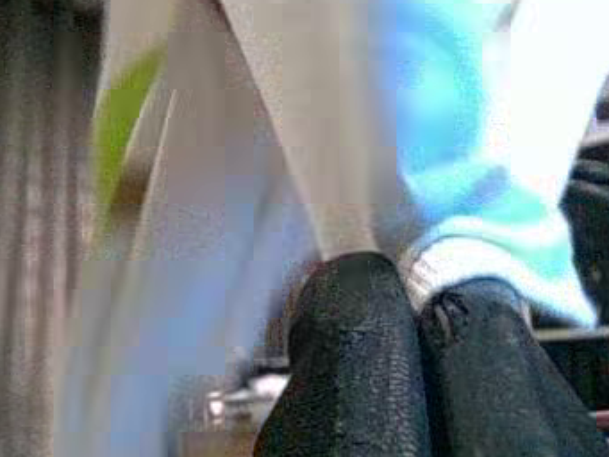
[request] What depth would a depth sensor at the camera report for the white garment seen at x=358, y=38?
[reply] Approximately 0.100 metres.
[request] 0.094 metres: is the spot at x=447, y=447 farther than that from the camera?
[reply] no
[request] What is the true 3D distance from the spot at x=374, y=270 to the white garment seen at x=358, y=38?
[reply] Close to 0.036 metres.
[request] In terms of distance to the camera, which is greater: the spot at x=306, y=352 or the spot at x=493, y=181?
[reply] The more distant is the spot at x=493, y=181.
